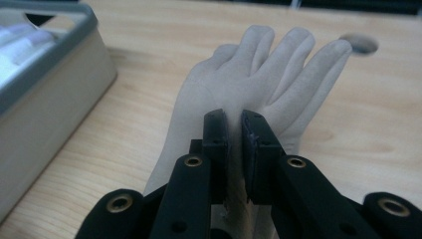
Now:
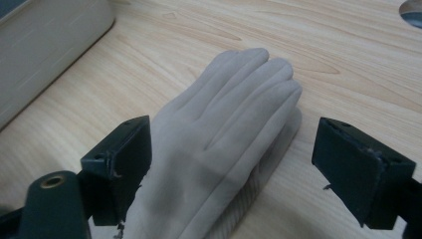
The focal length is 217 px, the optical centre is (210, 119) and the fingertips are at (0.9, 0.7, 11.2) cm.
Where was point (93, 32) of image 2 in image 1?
[103, 85]
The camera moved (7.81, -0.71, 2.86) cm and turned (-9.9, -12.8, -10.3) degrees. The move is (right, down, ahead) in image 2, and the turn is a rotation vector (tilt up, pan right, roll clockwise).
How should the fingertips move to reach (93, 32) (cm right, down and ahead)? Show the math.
In image 1: (103, 85)
Lens distortion: small
Without the rotation = (103, 85) rotated by (9.9, 12.8, 10.3) degrees = (165, 35)
Parallax in x = 165 - 93 = 72 px
Pixels from centre = 165 - 210 = -45 px
Depth = (focal length × move right - pixels from centre × move ahead) / parallax = (217 × 7.81 - (-45) × 2.86) / 72 = (1694.77 - (-128.7)) / 72 = 1823.47 / 72 = 25.3 cm
Right of the camera ≈ -13.8 cm
Down from the camera ≈ -10.2 cm
From the fingertips = (right, down, depth) - fingertips = (-13.8, -10.2, 25.3) - (0.9, 0.7, 11.2) = (-14.7, -10.9, 14.1) cm
If I closed now, would that point be between the fingertips? no
